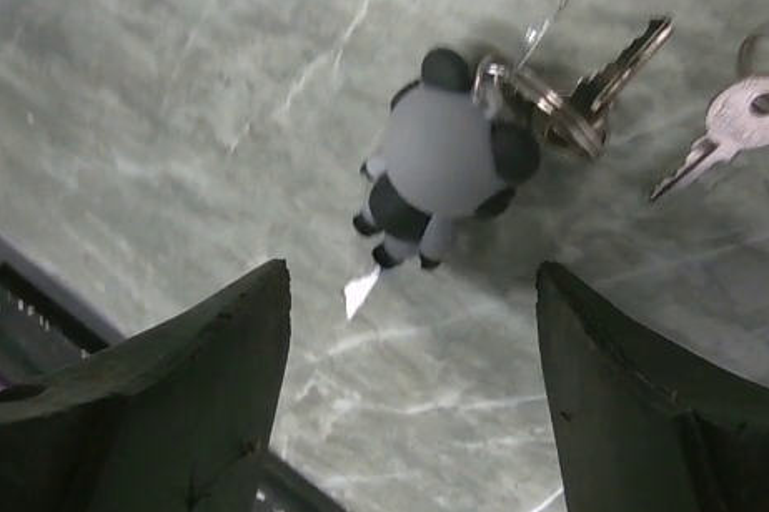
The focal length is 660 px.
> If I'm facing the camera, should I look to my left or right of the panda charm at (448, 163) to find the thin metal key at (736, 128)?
left
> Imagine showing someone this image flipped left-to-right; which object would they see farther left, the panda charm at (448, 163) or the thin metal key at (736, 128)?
the thin metal key
